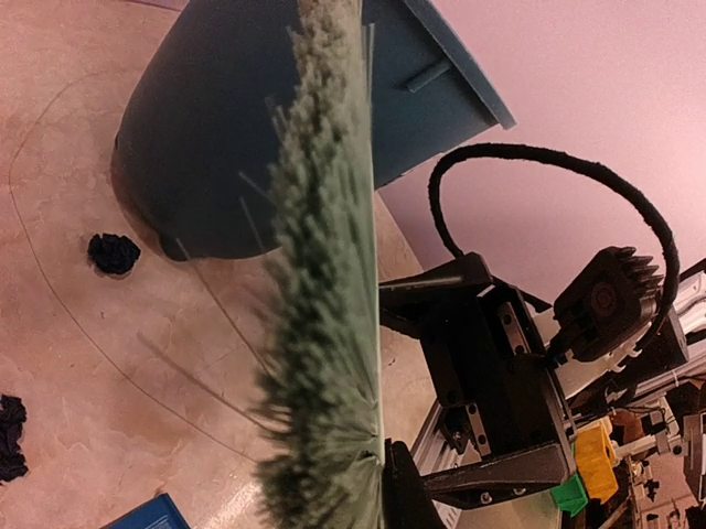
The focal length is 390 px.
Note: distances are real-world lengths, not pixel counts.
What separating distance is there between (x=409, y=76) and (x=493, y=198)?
1.879ft

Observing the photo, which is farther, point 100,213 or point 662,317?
point 100,213

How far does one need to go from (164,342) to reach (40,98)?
0.822 ft

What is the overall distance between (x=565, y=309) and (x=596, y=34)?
65.4cm

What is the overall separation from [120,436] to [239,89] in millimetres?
231

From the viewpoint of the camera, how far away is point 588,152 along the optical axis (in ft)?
1.937

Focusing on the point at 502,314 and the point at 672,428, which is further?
the point at 672,428

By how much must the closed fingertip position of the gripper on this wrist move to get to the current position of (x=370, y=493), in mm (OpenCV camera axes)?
(2, -5, -24)

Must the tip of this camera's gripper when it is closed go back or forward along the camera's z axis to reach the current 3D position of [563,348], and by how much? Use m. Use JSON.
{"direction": "forward", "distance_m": 0.074}

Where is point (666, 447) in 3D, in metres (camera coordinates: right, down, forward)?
(0.727, 0.425, 0.628)

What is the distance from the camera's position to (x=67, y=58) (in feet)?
0.930

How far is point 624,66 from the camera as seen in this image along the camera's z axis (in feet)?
1.679

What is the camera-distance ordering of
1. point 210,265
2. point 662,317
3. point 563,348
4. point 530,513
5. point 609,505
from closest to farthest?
point 662,317
point 563,348
point 210,265
point 530,513
point 609,505

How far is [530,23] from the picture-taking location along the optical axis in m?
0.567

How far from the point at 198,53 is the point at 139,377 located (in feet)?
0.720

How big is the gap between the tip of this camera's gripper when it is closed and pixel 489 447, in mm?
122

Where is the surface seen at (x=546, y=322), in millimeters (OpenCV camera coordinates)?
(107, 32, 197)

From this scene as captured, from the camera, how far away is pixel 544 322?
198 millimetres

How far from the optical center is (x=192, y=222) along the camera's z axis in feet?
0.896

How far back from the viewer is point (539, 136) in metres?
0.623

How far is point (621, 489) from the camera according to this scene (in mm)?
2657

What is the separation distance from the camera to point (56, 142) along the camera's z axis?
0.826ft

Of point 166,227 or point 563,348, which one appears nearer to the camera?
point 563,348

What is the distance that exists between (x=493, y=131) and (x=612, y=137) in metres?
0.226

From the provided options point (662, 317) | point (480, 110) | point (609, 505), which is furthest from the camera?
point (609, 505)

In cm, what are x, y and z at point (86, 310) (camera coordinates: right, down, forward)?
(-18.9, 3.2, 23.0)

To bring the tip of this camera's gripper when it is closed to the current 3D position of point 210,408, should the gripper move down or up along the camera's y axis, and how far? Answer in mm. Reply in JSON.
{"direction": "down", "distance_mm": 61}
